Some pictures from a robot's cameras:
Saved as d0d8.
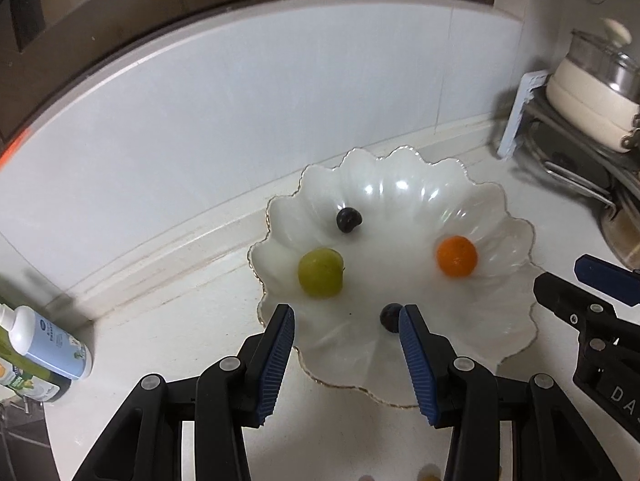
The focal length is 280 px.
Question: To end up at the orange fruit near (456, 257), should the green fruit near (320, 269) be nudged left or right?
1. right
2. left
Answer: 1.

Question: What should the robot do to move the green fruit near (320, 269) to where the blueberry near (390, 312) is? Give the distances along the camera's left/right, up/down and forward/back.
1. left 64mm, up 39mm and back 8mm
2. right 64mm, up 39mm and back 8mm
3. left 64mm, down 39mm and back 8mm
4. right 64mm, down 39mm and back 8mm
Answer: 4.

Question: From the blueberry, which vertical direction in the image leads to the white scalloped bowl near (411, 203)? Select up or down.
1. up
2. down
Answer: 1.

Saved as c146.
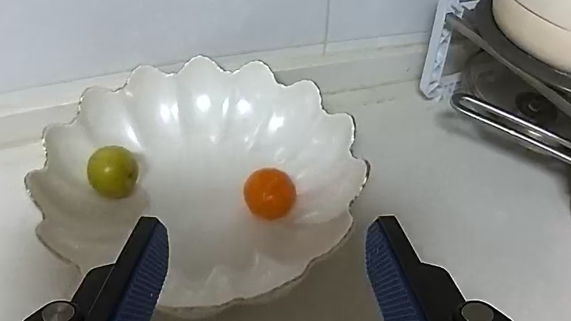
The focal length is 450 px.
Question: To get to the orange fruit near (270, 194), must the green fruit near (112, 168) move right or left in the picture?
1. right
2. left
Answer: 1.

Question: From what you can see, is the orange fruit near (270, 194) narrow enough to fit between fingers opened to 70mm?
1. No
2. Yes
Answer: 2.

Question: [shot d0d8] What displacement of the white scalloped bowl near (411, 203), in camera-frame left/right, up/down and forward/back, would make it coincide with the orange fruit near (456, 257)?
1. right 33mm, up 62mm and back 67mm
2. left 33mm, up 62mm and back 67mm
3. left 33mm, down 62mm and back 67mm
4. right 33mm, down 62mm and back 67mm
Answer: 4.

